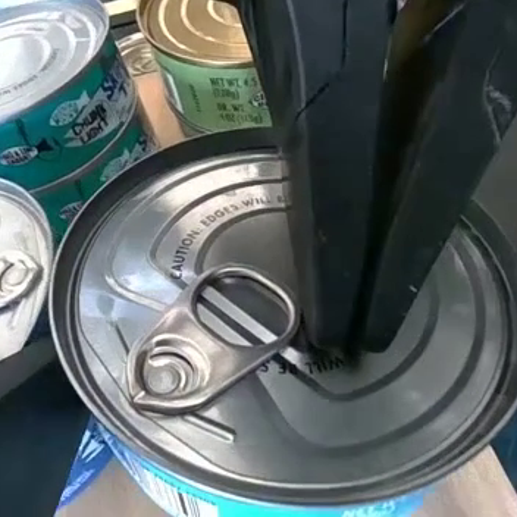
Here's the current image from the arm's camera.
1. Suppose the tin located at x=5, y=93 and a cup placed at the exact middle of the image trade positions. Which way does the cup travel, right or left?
Left
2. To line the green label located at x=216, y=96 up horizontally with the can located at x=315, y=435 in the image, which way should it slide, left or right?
Right
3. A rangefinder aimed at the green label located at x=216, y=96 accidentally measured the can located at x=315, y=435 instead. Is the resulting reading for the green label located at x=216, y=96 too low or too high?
Too low
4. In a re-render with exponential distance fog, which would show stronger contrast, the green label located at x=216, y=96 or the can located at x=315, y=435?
The can
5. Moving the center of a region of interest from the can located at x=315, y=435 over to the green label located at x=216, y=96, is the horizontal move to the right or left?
Left
